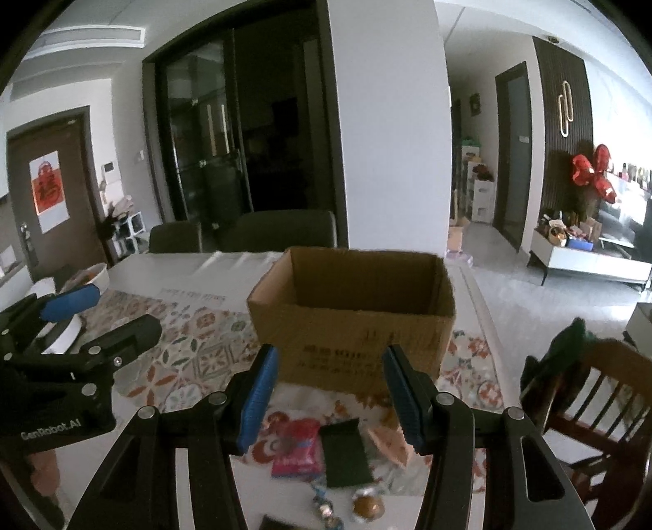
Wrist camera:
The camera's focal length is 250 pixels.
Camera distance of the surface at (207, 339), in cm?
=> That's 44.3 centimetres.
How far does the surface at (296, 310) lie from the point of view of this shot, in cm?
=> The surface at (296, 310) sits about 26.0 centimetres away.
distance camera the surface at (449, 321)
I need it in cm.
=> About 21.8 centimetres.
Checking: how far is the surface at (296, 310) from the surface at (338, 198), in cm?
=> 123.3 centimetres
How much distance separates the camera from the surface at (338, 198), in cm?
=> It's about 141.3 centimetres away.
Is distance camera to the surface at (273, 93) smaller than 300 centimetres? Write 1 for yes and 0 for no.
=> 1
